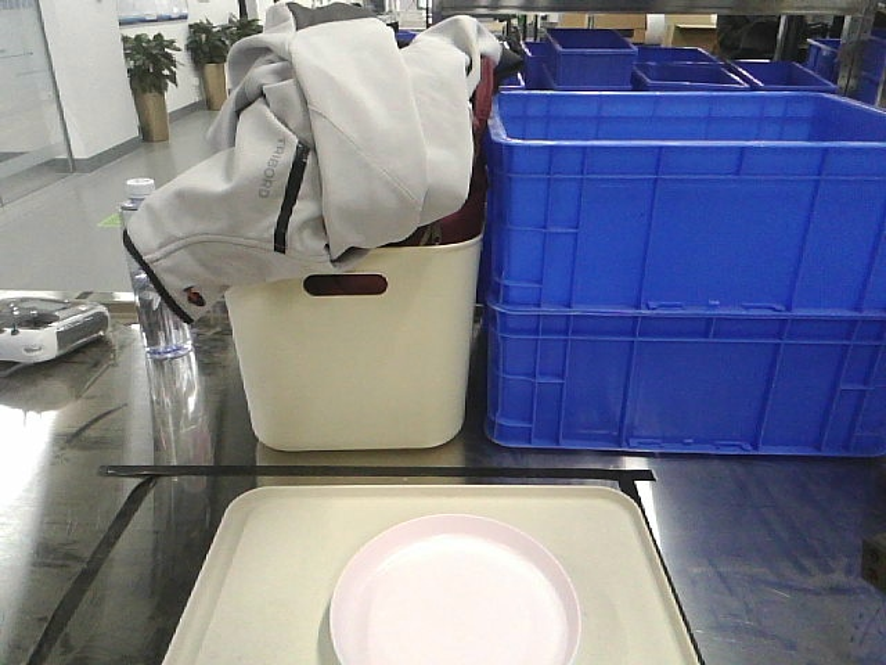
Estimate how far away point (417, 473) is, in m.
0.723
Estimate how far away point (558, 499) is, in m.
0.647
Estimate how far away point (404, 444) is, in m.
0.710
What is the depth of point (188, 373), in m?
0.877
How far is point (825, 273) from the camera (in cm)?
62.9
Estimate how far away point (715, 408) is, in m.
0.700
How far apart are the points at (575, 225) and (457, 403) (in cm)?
21.9
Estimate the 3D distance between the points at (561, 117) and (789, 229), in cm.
35.4
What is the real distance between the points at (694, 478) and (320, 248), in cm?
44.1
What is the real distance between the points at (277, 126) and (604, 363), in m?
0.379
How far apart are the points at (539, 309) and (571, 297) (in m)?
0.033
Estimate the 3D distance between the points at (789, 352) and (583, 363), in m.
0.202
